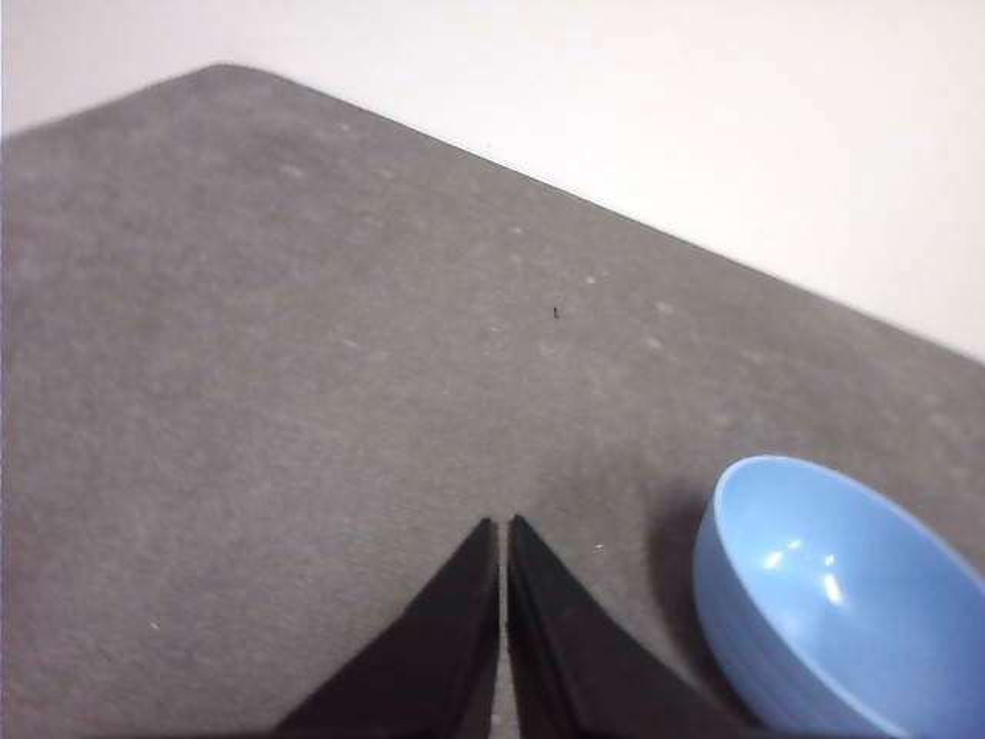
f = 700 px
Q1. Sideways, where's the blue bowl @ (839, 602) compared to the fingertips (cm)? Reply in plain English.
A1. The side offset from the fingertips to the blue bowl @ (839, 602) works out to 14.9 cm to the right.

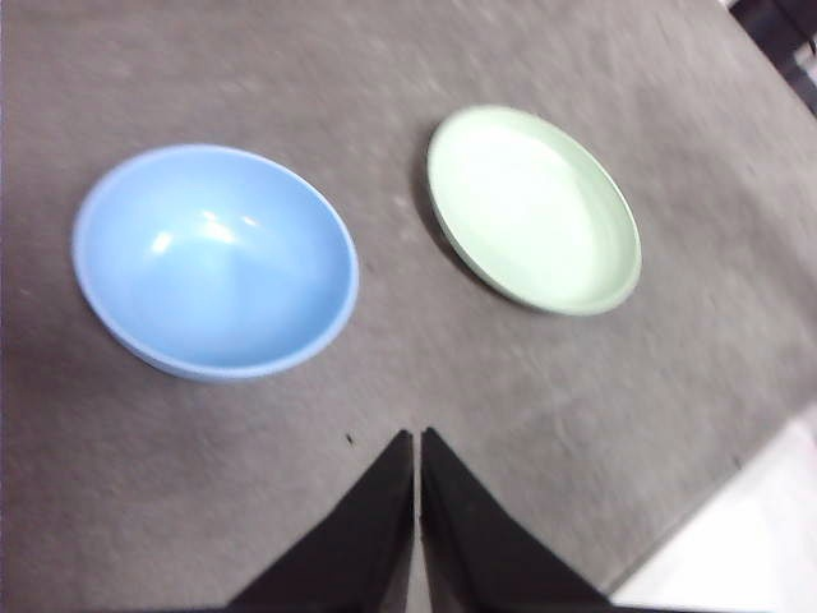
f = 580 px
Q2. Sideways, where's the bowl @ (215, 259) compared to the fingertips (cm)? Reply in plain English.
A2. The side offset from the fingertips to the bowl works out to 12.0 cm to the left.

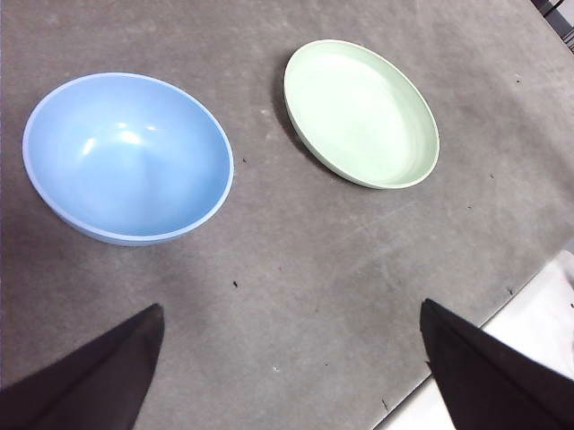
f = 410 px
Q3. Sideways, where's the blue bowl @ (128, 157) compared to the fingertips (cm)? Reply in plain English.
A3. The side offset from the fingertips to the blue bowl works out to 13.3 cm to the left.

